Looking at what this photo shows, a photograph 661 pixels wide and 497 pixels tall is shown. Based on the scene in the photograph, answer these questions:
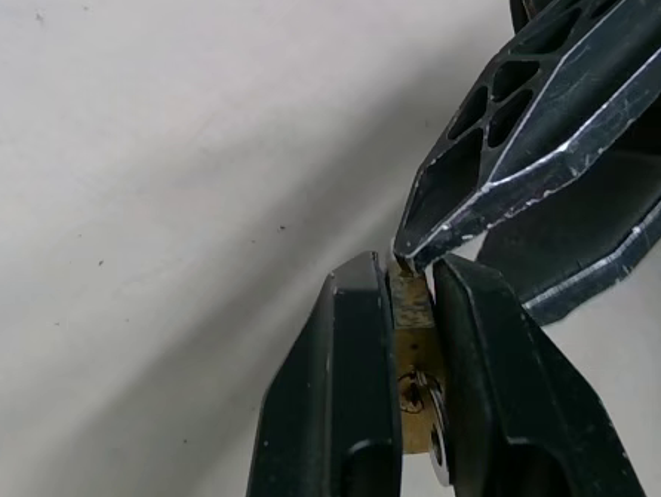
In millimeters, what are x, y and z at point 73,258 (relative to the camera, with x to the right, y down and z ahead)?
(-67, 3, 155)

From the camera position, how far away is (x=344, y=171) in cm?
21.6

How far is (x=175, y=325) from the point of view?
0.157m

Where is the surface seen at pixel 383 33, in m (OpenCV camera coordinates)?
(0.025, -0.103, 0.275)

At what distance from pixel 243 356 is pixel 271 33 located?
5.65 inches

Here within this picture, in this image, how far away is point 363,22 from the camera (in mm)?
273

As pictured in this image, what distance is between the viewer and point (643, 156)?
0.110 meters

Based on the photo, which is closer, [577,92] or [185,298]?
[577,92]

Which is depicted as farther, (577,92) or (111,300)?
(111,300)

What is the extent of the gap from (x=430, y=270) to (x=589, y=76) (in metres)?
0.039

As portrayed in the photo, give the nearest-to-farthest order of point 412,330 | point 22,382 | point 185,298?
point 412,330 → point 22,382 → point 185,298

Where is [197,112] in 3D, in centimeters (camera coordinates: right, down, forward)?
(-4.5, -4.7, 20.1)

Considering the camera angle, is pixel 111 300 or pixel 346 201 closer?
pixel 111 300

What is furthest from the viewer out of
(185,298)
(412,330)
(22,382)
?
(185,298)

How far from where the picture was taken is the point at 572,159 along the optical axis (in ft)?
0.283

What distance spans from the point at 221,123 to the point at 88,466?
117mm

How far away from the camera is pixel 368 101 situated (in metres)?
0.244

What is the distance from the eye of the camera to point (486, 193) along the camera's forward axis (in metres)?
0.087

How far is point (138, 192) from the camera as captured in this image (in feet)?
0.571

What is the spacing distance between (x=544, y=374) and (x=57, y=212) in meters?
0.137

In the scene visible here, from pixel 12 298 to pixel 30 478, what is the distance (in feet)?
0.140

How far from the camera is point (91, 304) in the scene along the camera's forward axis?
0.150 metres

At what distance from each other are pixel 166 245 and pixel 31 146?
0.047 m
